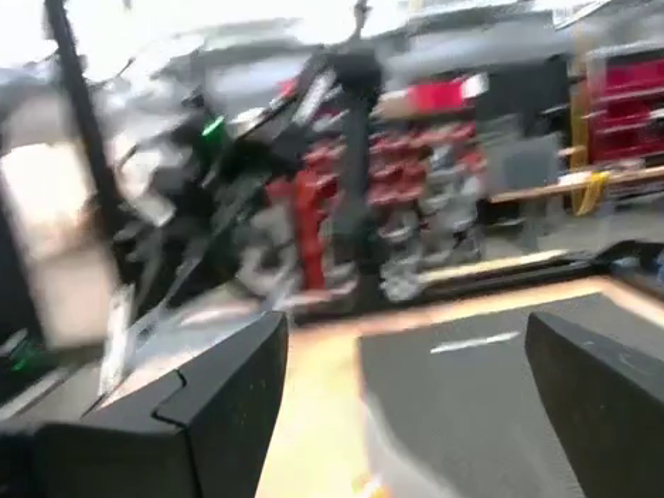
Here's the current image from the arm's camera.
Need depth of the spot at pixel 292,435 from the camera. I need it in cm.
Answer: Its depth is about 44.5 centimetres.
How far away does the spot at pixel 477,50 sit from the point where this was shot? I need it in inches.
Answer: Depth: 179.8 inches.
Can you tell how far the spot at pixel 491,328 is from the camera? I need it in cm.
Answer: Estimated at 58.3 centimetres.
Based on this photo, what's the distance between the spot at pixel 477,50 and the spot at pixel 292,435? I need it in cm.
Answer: The distance is about 492.8 centimetres.
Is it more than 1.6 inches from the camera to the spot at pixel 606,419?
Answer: Yes.
